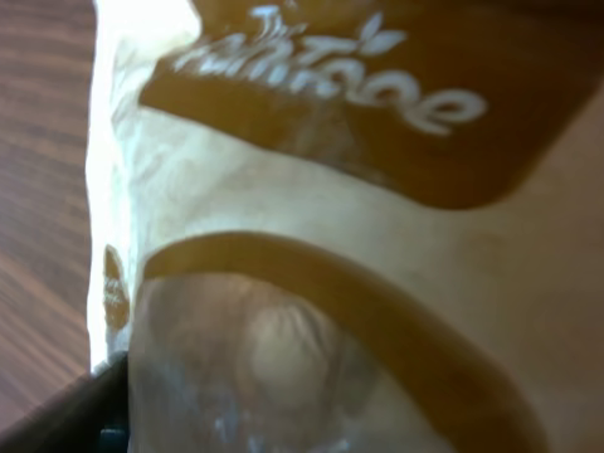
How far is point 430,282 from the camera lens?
0.266 ft

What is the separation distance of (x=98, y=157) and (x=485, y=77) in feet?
0.336

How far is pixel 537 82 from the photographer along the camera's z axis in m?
0.071

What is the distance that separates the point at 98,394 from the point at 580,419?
8.7 centimetres

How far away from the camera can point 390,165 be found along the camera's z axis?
81 mm

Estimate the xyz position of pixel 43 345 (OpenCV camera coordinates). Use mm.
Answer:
(-108, 50, 160)

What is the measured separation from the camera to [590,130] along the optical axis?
0.070 meters

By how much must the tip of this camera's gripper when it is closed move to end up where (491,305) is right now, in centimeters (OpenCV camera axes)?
(4.5, -1.9, -1.4)

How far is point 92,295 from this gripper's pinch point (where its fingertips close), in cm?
7.9

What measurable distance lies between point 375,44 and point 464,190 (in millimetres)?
32

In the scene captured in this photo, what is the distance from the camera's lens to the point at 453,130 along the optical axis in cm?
7.7

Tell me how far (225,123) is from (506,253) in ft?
0.205

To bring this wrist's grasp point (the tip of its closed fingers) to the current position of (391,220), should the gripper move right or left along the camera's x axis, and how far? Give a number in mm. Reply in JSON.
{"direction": "right", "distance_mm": 27}

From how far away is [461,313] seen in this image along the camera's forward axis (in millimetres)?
81

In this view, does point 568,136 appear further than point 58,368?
No

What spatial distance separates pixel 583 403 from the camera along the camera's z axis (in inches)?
3.11

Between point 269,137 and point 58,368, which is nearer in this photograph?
point 269,137

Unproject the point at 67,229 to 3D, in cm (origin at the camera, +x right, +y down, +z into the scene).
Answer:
(-8.1, 0.1, 13.4)

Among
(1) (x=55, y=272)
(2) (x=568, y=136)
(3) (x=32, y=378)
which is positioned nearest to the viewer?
(2) (x=568, y=136)

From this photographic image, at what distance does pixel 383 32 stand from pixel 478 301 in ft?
0.174

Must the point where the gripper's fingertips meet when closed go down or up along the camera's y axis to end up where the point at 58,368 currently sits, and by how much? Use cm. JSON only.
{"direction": "down", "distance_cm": 2.5}

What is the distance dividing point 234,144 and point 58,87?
7.0 centimetres

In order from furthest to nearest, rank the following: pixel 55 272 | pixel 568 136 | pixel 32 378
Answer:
pixel 32 378
pixel 55 272
pixel 568 136

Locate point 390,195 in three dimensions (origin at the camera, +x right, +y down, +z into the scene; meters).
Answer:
(0.017, -0.006, 0.082)

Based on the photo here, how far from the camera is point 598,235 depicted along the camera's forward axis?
0.074m

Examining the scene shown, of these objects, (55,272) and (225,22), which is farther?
(55,272)

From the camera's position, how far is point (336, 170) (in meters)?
0.083
